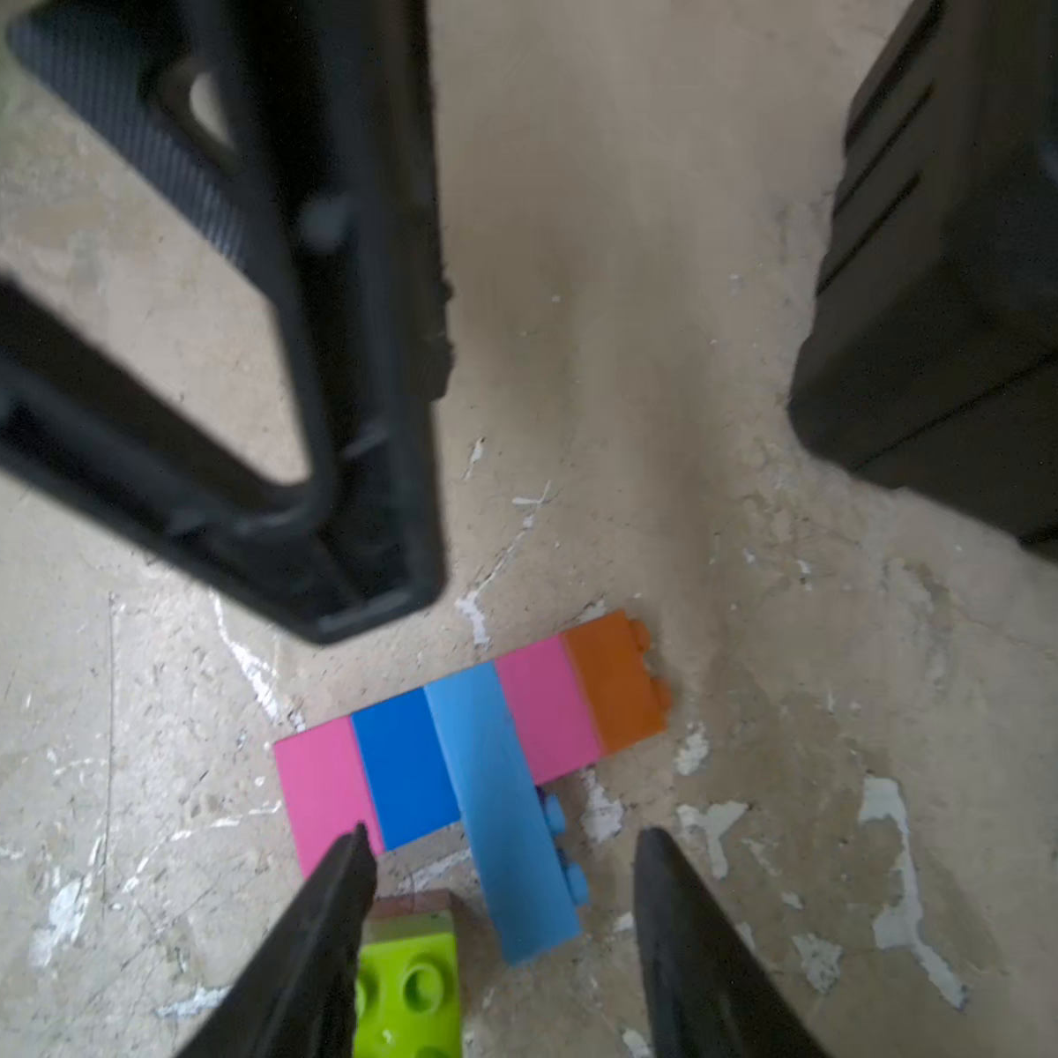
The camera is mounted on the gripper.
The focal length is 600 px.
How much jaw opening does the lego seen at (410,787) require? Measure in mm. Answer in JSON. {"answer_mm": 19}
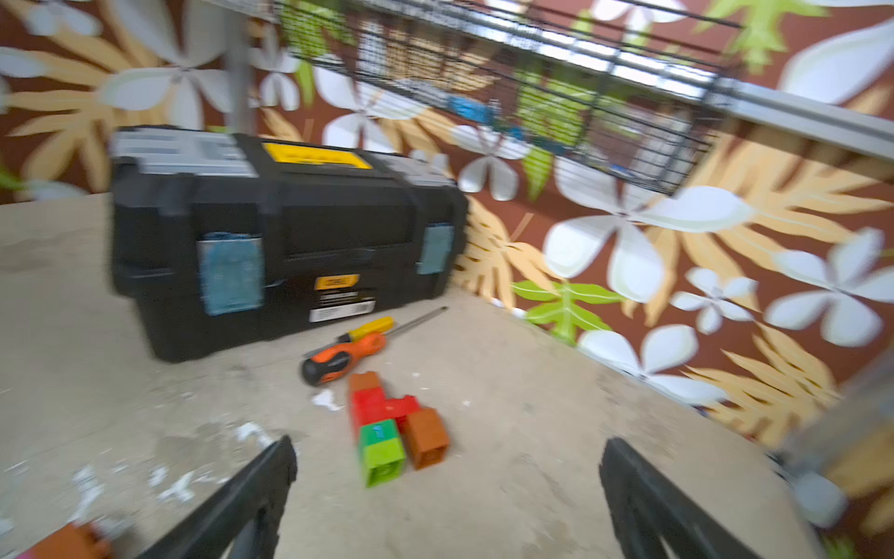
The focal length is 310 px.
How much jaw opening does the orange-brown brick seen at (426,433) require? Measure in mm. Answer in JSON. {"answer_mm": 38}
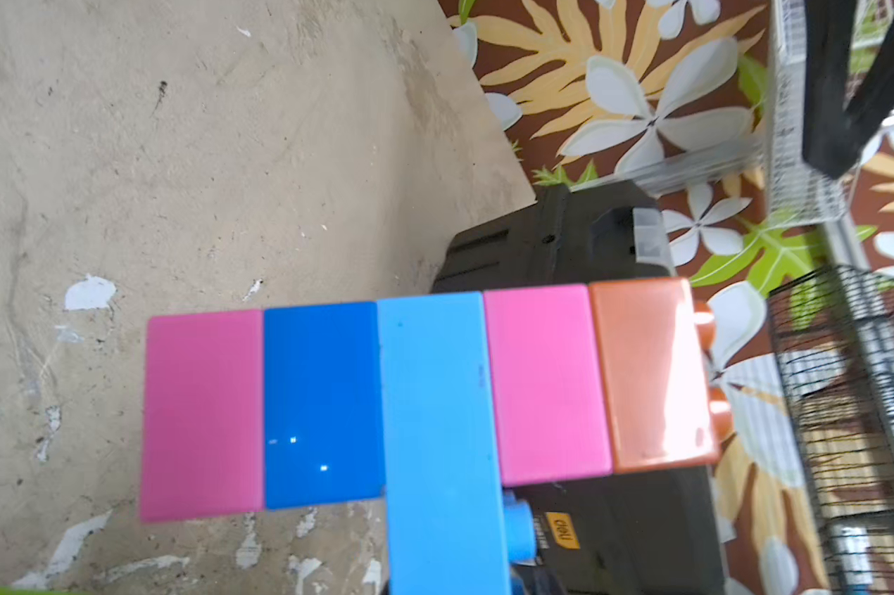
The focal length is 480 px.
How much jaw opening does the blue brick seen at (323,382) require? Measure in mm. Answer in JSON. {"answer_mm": 19}
